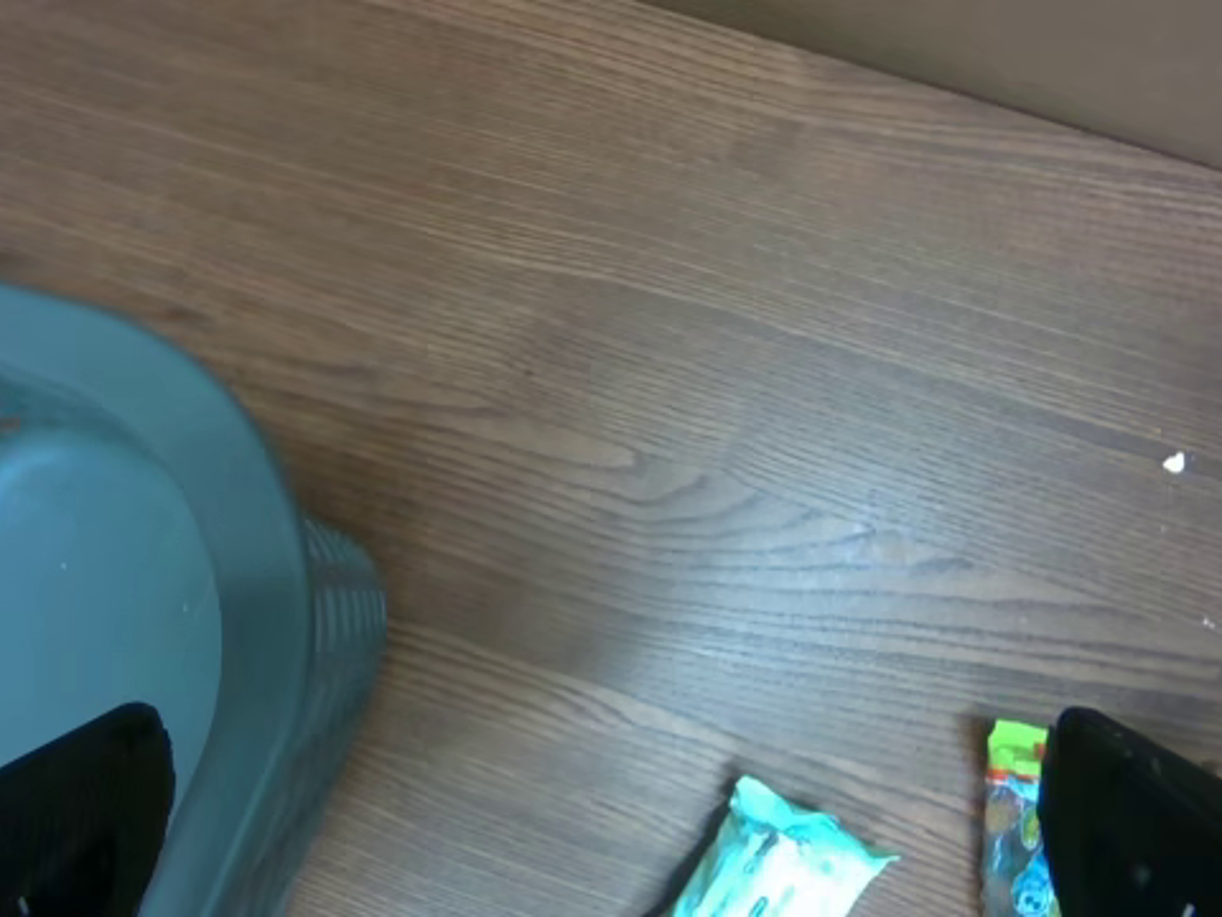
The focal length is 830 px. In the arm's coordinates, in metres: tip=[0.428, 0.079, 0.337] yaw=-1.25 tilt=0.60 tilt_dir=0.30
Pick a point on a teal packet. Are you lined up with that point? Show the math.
Teal packet: pixel (785, 867)
Where the gripper would land, going straight down: (581, 621)
Gap right in the image ≈ 0.096 m
Gap up in the image ≈ -0.110 m
Image right, in the arm's axes = (cos(yaw), sin(yaw)) = (cos(-1.25), sin(-1.25)) = (0.315, -0.949)
Image up, in the arm's axes = (-sin(yaw), cos(yaw)) = (0.949, 0.315)
Move = gap right × image right + gap up × image up = 0.096 × (0.315, -0.949) + (-0.110) × (0.949, 0.315) = (-0.074, -0.126) m
Target = tip + move = (0.428, 0.079) + (-0.074, -0.126) = (0.354, -0.047) m
Length of the move = √((-0.074)² + (-0.126)²) = 0.146 m
Lined up (within 0.02 m)? 0.146 ≥ 0.02, so no
